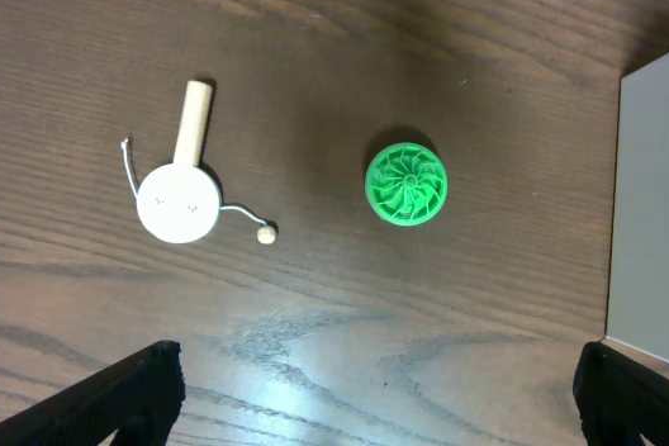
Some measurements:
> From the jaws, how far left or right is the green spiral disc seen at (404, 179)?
Right by 0.8 inches
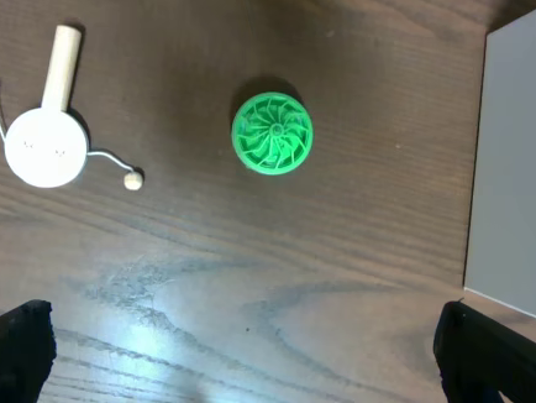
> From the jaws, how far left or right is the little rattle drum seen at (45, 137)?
Left by 4.8 inches
